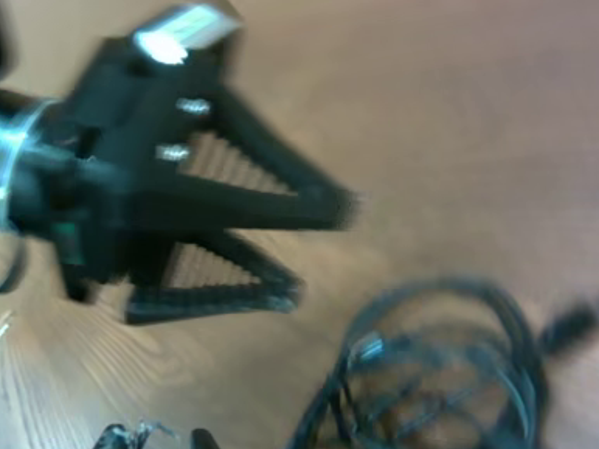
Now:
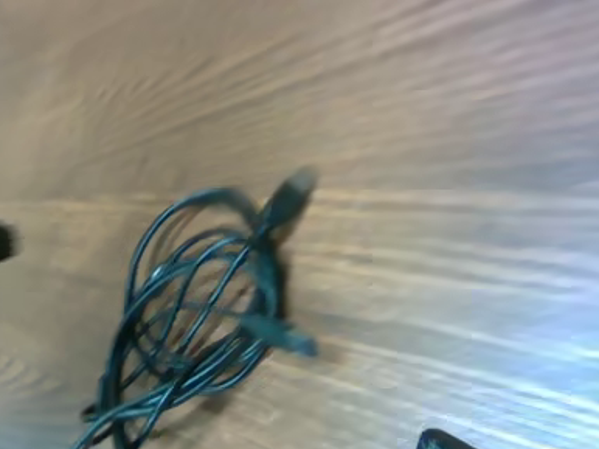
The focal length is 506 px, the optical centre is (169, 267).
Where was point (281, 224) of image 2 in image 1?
[558, 345]
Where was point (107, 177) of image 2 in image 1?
hidden
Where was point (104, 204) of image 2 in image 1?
[324, 250]
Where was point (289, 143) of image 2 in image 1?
[586, 258]
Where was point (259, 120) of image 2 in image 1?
[548, 220]
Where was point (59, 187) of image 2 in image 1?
hidden
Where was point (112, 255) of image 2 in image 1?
[322, 305]
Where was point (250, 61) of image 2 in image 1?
[549, 152]
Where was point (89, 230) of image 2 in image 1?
[299, 271]
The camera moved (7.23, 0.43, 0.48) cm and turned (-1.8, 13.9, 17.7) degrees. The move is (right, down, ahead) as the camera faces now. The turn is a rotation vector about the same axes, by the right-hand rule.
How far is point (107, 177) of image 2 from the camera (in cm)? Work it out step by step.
Match in image 1: hidden, so can't triangulate
Depth by eye ≈ 46.0 cm
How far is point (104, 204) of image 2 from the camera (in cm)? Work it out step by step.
Match in image 1: (324, 250)
Lens distortion: small
Without the rotation = (324, 250) rotated by (1.8, -13.9, -17.7) degrees = (185, 209)
Disparity in x = 185 − 104 = 81 px
Pixels from centre = 185 − 169 = 16 px
Depth = (focal length × move right − pixels from centre × move ahead) / disparity = (506 × 7.23 − 16 × 0.48) / 81 = (3658.38 − 7.68) / 81 = 3650.7 / 81 = 45.1 cm
